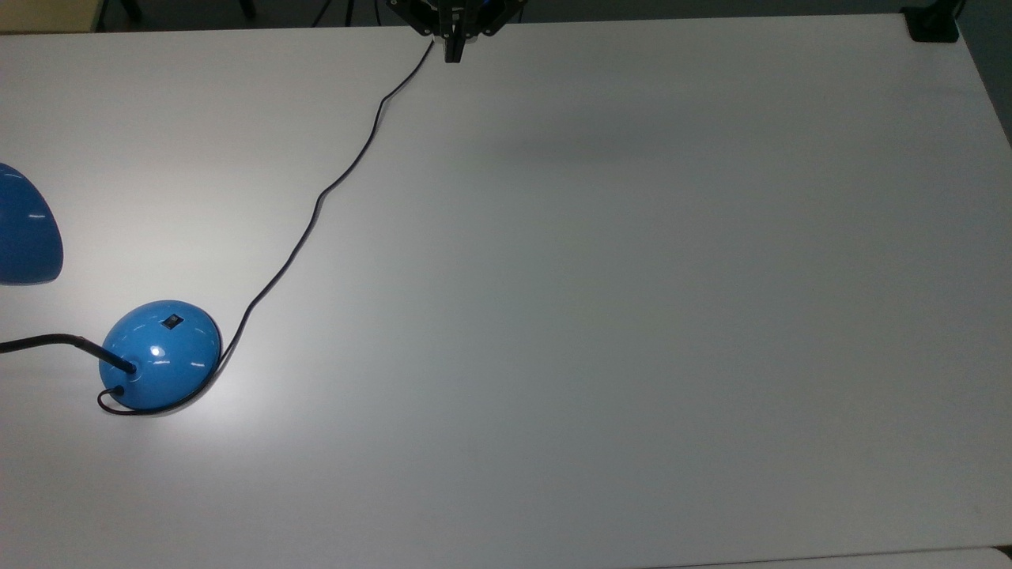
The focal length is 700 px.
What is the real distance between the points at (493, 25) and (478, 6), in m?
0.035
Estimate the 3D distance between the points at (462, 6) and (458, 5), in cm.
0.5
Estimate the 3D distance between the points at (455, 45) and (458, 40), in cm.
2.0
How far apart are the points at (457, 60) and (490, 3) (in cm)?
6.6
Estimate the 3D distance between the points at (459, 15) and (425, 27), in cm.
4.0
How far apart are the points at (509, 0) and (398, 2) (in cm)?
9.8
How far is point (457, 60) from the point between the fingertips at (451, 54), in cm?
1.3
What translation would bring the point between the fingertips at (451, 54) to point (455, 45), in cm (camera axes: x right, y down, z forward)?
0.6, -0.4, -1.6
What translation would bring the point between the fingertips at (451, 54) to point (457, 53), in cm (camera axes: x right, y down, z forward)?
0.7, 0.4, -1.8
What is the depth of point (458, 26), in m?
0.655
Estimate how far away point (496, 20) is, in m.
0.639
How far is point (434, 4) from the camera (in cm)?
61.2
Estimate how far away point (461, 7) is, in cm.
62.0
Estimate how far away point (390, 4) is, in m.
0.603
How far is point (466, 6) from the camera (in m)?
0.614
